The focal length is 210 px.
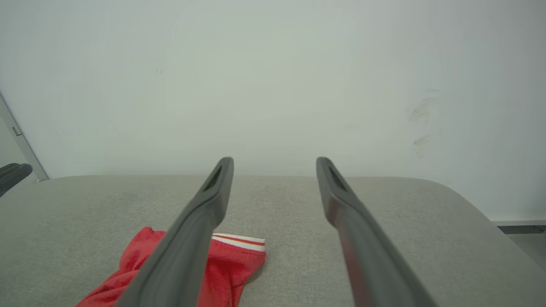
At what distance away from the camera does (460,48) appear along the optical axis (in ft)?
1.609

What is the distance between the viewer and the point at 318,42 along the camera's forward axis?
1.719ft

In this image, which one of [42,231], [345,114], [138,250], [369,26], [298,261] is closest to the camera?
[138,250]

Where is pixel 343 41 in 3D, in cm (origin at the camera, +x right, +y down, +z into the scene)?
(18.1, -27.6, 51.7)

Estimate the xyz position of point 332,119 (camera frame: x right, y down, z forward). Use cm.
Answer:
(17.4, -9.3, 59.9)

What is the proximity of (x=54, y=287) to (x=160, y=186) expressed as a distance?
0.246m

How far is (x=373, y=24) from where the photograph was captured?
0.494 meters

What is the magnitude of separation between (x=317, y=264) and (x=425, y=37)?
576 millimetres

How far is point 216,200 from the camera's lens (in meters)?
0.082

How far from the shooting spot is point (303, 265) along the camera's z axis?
0.273 m

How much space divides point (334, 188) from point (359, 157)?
0.606 m

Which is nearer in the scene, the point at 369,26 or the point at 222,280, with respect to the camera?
the point at 222,280

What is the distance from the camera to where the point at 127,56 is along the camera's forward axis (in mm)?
589

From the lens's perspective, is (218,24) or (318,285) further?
(218,24)

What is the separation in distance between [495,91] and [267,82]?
609 millimetres

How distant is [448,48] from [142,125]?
898mm

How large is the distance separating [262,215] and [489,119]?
2.236 feet

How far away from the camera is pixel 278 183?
46.5 centimetres

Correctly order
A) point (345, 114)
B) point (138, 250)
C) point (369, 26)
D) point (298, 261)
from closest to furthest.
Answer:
point (138, 250), point (298, 261), point (369, 26), point (345, 114)

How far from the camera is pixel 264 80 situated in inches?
22.65

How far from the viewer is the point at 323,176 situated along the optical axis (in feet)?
0.304

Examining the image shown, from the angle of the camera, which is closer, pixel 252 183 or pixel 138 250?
pixel 138 250

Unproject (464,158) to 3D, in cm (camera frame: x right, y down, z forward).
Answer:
(57.9, 2.1, 60.3)
